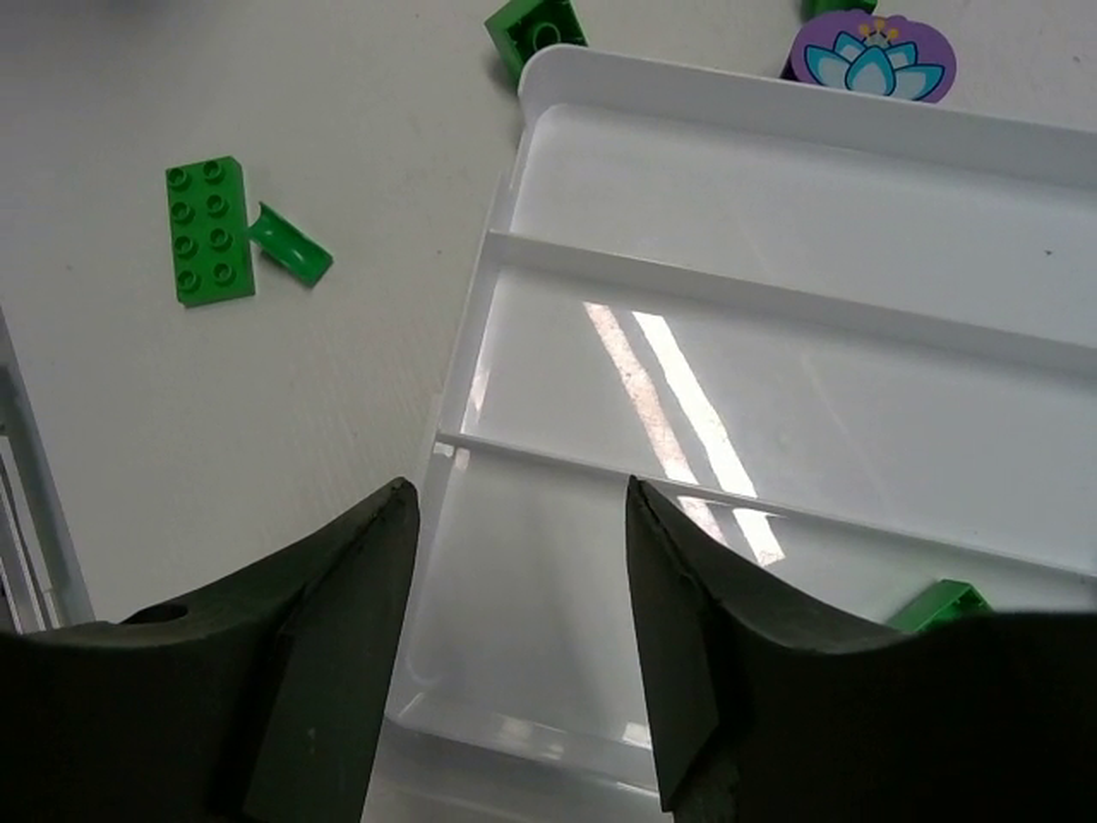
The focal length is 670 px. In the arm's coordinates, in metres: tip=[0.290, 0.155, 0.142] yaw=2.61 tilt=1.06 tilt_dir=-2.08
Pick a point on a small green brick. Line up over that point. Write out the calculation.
Small green brick: pixel (208, 206)
Spot straight below the gripper: (547, 515)
Gap right in the image ≈ -0.150 m
Gap up in the image ≈ 0.135 m
Image right, in the arm's axes = (cos(yaw), sin(yaw)) = (cos(2.61), sin(2.61)) = (-0.862, 0.507)
Image up, in the arm's axes = (-sin(yaw), cos(yaw)) = (-0.507, -0.862)
Move = gap right × image right + gap up × image up = -0.150 × (-0.862, 0.507) + 0.135 × (-0.507, -0.862) = (0.061, -0.192) m
New position = tip + move = (0.290, 0.155) + (0.061, -0.192) = (0.351, -0.037) m
Distance to move = √(0.061² + (-0.192)²) = 0.201 m
Already lined up (within 0.02 m)? 0.201 ≥ 0.02, so no
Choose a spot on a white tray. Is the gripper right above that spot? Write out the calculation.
White tray: pixel (797, 304)
Spot straight below the gripper: (547, 515)
Gap right in the image ≈ 0.103 m
Gap up in the image ≈ 0.086 m
Image right, in the arm's axes = (cos(yaw), sin(yaw)) = (cos(2.61), sin(2.61)) = (-0.862, 0.507)
Image up, in the arm's axes = (-sin(yaw), cos(yaw)) = (-0.507, -0.862)
Move = gap right × image right + gap up × image up = 0.103 × (-0.862, 0.507) + 0.086 × (-0.507, -0.862) = (-0.132, -0.022) m
New position = tip + move = (0.290, 0.155) + (-0.132, -0.022) = (0.158, 0.133) m
Distance to move = √((-0.132)² + (-0.022)²) = 0.134 m
Lined up (within 0.02 m)? 0.134 ≥ 0.02, so no
